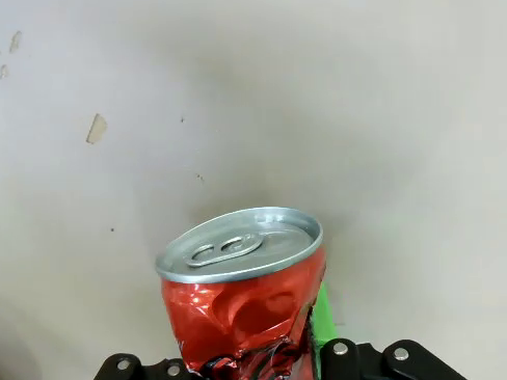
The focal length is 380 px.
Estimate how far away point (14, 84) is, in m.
0.13
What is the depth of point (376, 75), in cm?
14.7
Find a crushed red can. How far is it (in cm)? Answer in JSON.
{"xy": [241, 274], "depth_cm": 11.1}
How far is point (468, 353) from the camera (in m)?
0.20
